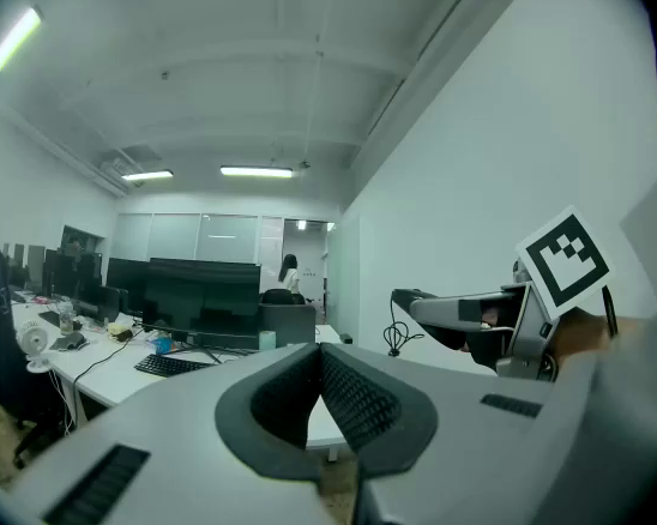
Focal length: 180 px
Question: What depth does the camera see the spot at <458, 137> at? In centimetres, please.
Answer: 106.5 centimetres

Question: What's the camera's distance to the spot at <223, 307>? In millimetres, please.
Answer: 870 millimetres

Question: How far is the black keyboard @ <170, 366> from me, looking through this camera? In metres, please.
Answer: 0.577 metres

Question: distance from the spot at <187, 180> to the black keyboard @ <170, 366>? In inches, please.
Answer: 180.7 inches

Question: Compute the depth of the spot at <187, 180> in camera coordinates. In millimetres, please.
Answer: 3409 millimetres

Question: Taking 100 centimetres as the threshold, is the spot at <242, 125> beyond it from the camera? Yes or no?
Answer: yes

